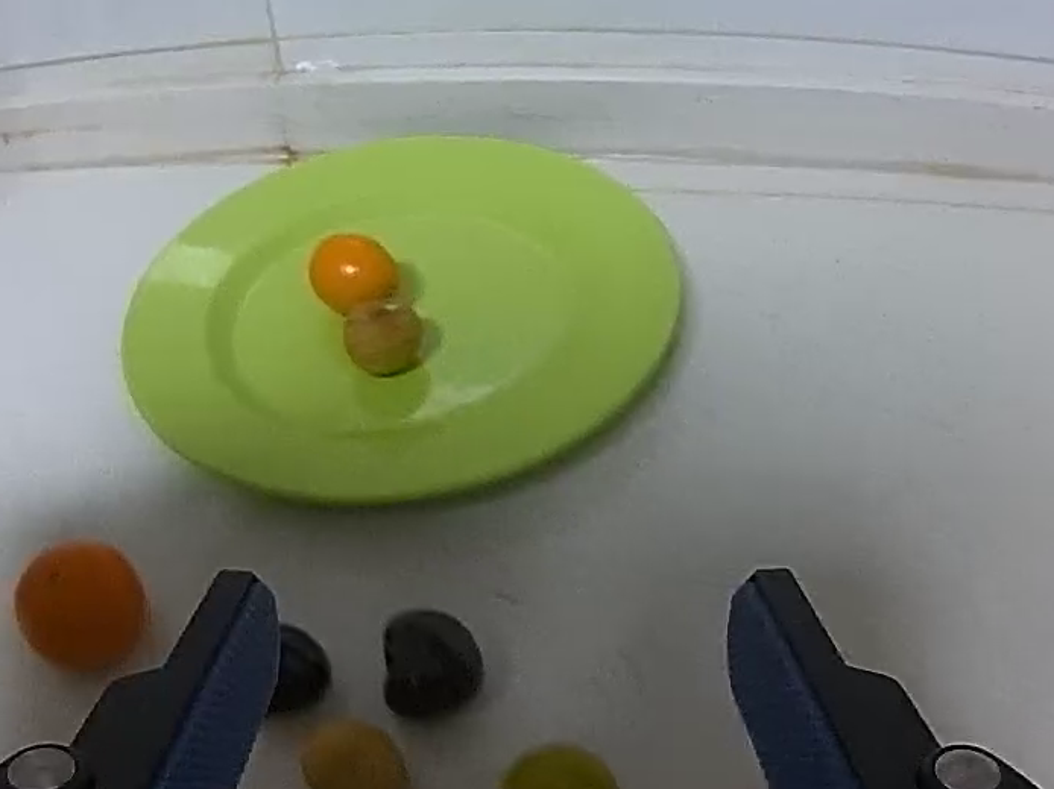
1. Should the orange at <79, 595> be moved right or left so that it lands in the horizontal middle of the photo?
Right
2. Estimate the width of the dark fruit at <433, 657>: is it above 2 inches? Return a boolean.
False
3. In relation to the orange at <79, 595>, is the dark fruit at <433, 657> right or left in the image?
Right
